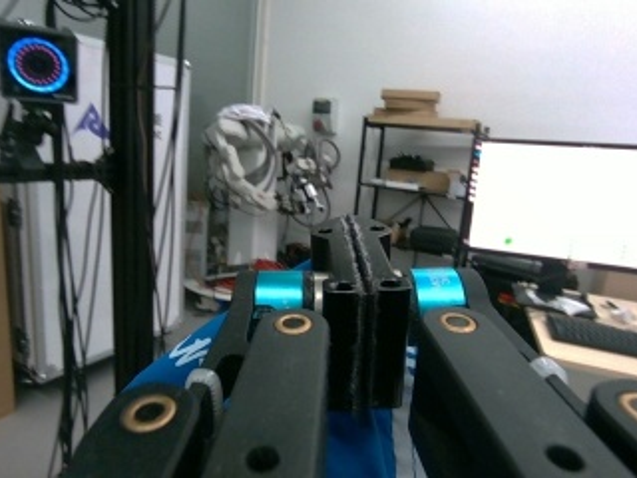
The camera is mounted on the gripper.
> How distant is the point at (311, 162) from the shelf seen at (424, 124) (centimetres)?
77.9 cm.
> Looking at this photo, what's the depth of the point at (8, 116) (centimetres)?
85.6 cm.
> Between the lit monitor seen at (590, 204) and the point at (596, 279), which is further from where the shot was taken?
The point at (596, 279).
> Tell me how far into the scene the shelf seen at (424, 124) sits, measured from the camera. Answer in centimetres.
268.4 cm.
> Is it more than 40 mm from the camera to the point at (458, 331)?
Yes.
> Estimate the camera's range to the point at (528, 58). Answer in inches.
103.3 in.
